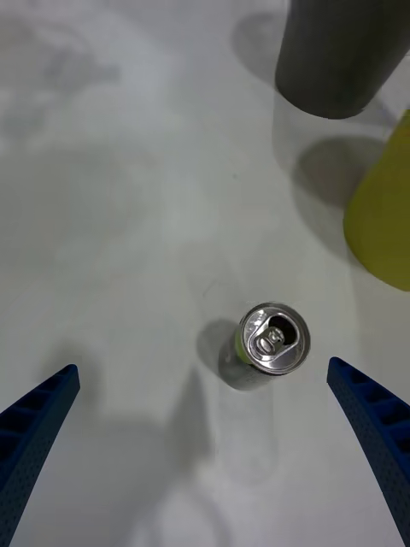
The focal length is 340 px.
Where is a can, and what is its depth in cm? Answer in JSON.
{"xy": [265, 343], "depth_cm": 23.6}
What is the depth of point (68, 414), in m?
0.290
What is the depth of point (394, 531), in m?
0.283
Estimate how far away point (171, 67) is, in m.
0.500
